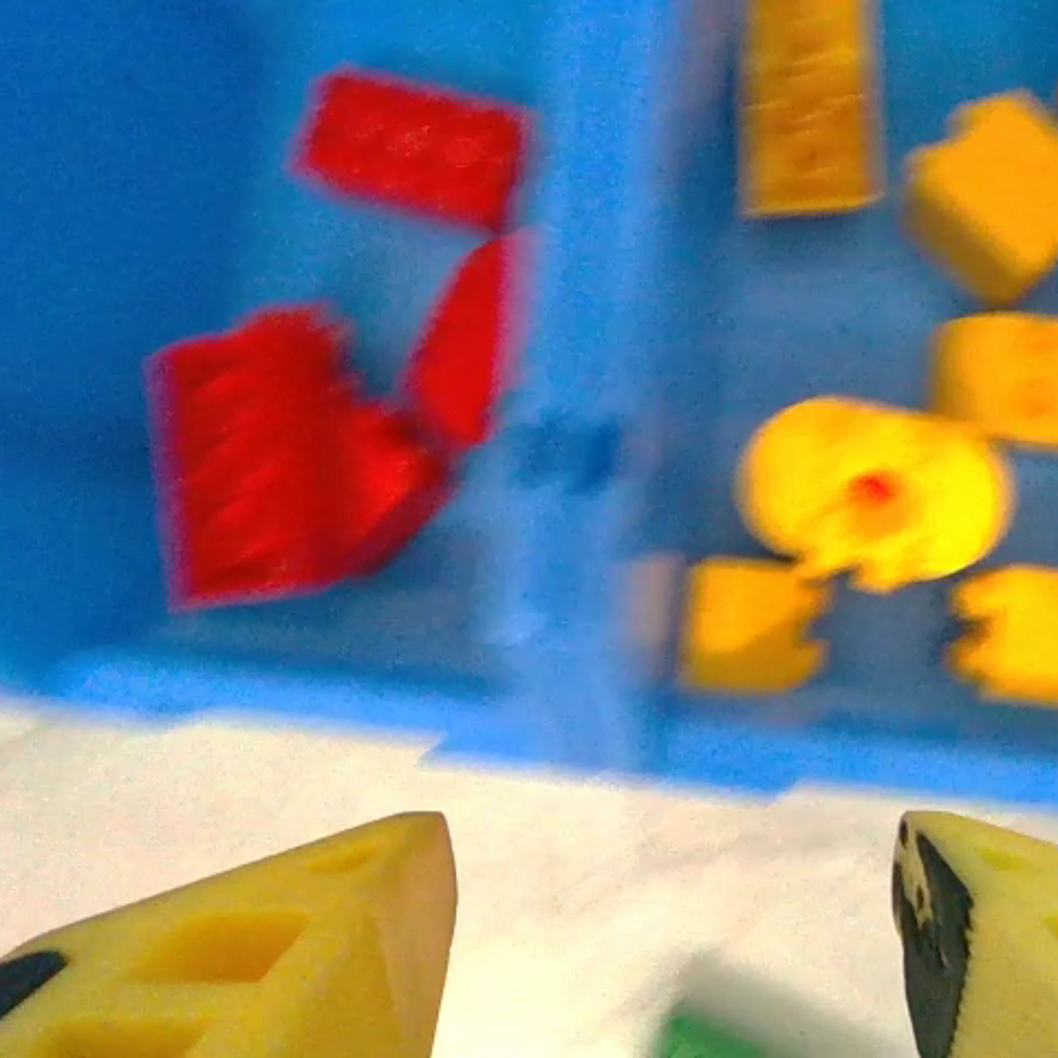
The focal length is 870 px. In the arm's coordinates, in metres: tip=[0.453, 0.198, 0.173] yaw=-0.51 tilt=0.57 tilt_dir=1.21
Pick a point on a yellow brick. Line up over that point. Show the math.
Yellow brick: at (1008, 192)
Going straight down, the gripper lands at: (716, 737)
Error right in the image ≈ 0.075 m
Error up in the image ≈ 0.130 m
Image right, in the arm's axes = (cos(yaw), sin(yaw)) = (cos(-0.51), sin(-0.51)) = (0.873, -0.488)
Image up, in the arm's axes = (-sin(yaw), cos(yaw)) = (0.488, 0.873)
Move = error right · image right + error up · image up = 0.075 · (0.873, -0.488) + 0.130 · (0.488, 0.873) = (0.129, 0.077) m
New position = tip + move = (0.453, 0.198) + (0.129, 0.077) = (0.582, 0.275) m
Distance to move = √(0.129² + 0.077²) = 0.150 m
Lined up to begin with (within 0.02 m)? 0.150 ≥ 0.02, so no
